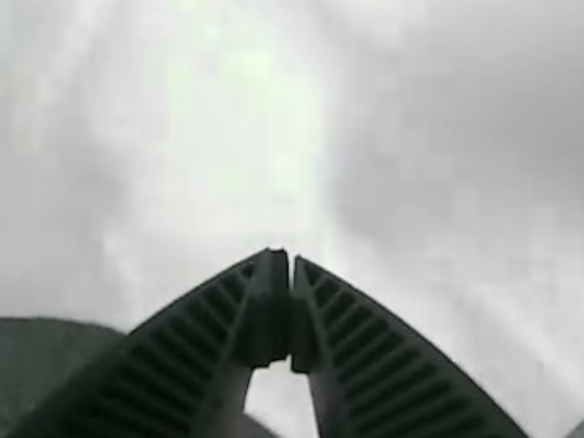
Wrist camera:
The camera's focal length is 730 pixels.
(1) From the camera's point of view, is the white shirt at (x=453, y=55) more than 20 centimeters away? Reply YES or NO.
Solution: NO
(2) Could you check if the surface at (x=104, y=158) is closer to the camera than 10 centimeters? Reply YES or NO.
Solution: NO
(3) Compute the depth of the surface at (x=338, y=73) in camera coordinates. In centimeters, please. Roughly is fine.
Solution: Approx. 15 centimeters
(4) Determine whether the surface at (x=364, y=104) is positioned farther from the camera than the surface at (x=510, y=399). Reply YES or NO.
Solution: NO
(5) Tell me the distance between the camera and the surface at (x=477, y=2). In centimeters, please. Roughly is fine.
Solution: Approx. 14 centimeters
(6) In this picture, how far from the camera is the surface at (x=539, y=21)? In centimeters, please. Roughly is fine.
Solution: Approx. 14 centimeters
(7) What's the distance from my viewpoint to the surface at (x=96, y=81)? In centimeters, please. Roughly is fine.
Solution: Approx. 16 centimeters
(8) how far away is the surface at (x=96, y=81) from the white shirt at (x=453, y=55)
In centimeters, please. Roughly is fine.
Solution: Approx. 8 centimeters
